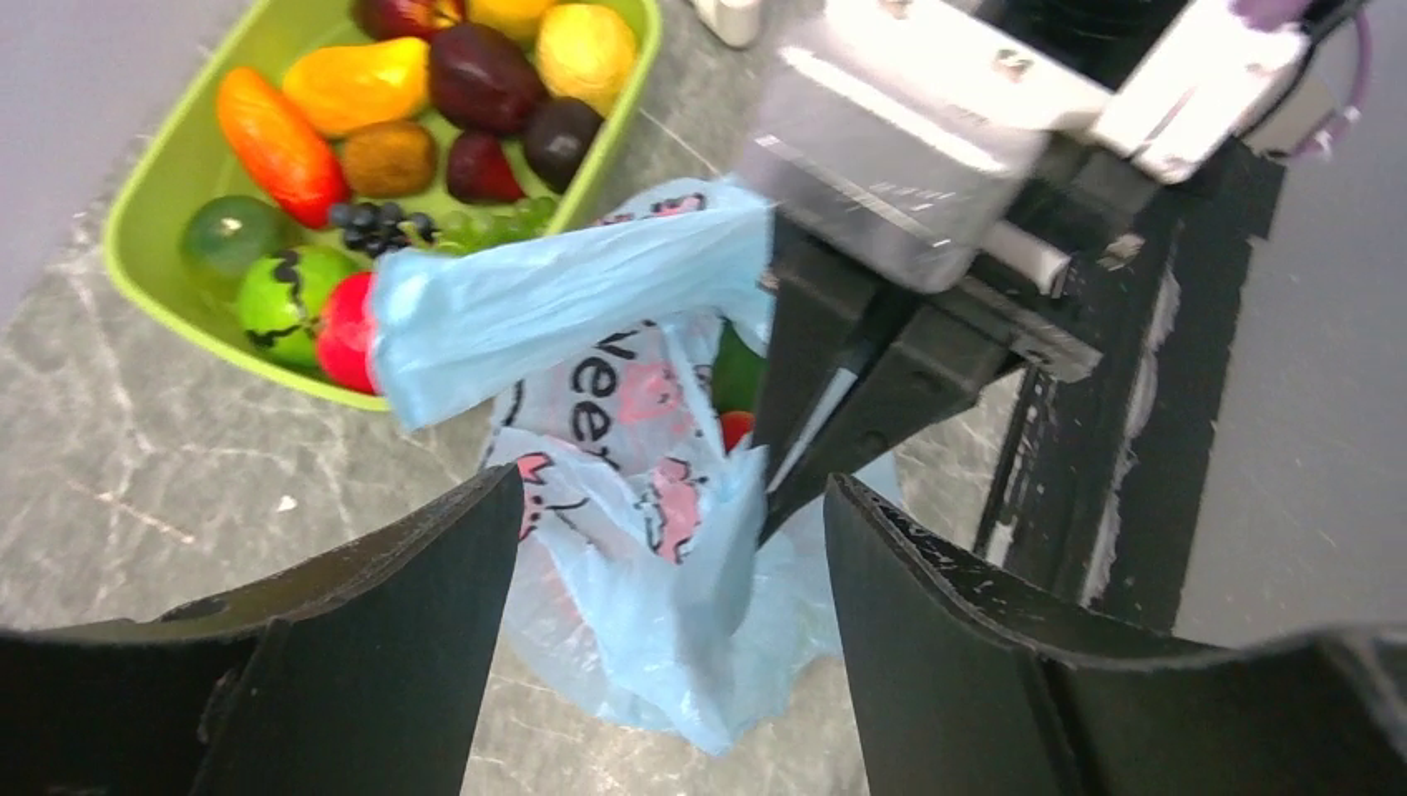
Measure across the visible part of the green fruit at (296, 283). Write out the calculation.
True size ~ 7.3 cm
Opposite edges: (265, 352), (314, 245)
Size in pixels = sqrt((314 - 265)**2 + (352 - 245)**2) = 118 px
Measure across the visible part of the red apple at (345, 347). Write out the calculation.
True size ~ 6.2 cm
Opposite edges: (342, 280), (347, 387)
Size in pixels = sqrt((347 - 342)**2 + (387 - 280)**2) = 107 px
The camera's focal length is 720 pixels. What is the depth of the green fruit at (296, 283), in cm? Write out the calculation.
Distance from the camera = focal length * true size / size in pixels = 720 * 7.3 / 118 = 44.5 cm
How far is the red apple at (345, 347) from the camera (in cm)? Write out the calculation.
Distance from the camera = focal length * true size / size in pixels = 720 * 6.2 / 107 = 41.7 cm
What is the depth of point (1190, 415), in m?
0.470
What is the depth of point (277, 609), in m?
0.077
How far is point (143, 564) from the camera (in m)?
0.473
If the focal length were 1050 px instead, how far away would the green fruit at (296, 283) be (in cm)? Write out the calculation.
Distance from the camera = focal length * true size / size in pixels = 1050 * 7.3 / 118 = 65.0 cm
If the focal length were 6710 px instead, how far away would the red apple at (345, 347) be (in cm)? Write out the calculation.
Distance from the camera = focal length * true size / size in pixels = 6710 * 6.2 / 107 = 388.8 cm
